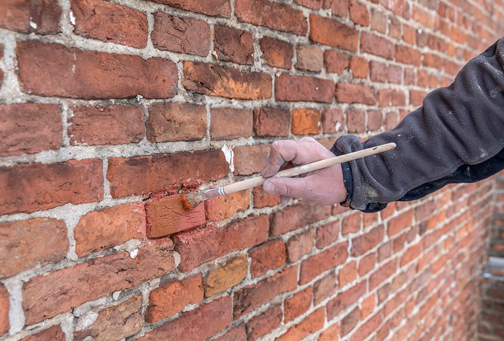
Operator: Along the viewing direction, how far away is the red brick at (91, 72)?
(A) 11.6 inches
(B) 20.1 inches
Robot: B
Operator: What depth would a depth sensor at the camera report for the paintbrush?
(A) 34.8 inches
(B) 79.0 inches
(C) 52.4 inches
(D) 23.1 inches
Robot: D
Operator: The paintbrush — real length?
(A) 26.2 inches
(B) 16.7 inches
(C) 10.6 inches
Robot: C
